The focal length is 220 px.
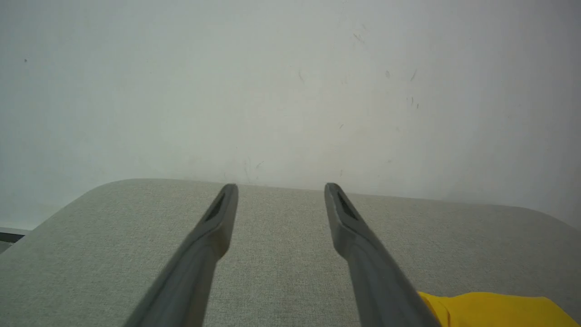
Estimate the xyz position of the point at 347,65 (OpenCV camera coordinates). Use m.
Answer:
(0.135, -0.210, 0.509)

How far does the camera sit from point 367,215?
0.39 metres

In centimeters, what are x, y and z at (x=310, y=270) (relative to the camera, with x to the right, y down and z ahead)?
(2.6, 13.7, 26.7)

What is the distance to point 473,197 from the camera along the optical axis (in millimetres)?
664

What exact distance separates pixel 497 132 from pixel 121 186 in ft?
2.98

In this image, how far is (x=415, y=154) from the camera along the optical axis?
605 mm

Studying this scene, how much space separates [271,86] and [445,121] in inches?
17.84

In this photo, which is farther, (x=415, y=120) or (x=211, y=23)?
(x=415, y=120)

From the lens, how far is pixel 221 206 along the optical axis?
8.7 centimetres

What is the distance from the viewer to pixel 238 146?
0.60 metres

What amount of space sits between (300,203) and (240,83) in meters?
0.32

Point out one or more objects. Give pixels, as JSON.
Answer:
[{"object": "garment", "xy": [489, 309]}]

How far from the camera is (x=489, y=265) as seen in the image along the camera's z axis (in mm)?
293

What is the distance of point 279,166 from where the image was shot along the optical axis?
24.53 inches

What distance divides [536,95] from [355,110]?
0.47 metres

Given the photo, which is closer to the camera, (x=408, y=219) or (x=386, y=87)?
(x=408, y=219)

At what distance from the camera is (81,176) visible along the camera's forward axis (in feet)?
2.11

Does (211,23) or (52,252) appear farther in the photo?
(211,23)
